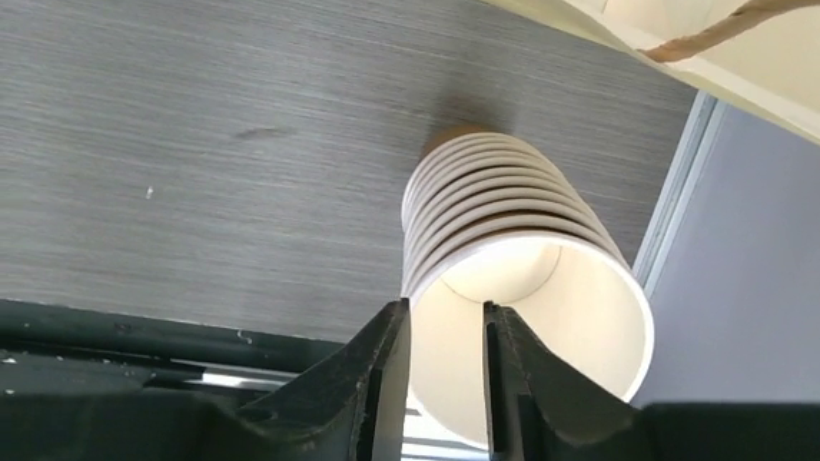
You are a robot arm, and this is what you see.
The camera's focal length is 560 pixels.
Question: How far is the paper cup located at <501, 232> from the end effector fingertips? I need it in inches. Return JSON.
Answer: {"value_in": 1.6}

